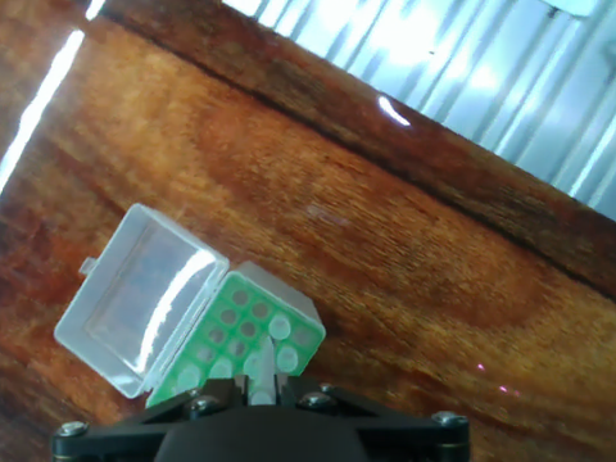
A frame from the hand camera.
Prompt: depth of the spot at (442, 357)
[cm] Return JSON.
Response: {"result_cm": 57.1}

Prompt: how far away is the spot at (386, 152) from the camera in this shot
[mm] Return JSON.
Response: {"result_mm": 559}

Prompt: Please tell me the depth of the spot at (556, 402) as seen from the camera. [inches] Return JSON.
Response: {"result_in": 22.6}

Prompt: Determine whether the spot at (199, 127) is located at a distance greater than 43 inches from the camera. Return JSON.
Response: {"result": false}

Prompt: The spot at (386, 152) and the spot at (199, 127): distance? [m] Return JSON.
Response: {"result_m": 0.182}

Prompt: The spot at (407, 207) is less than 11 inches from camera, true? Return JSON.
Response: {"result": false}

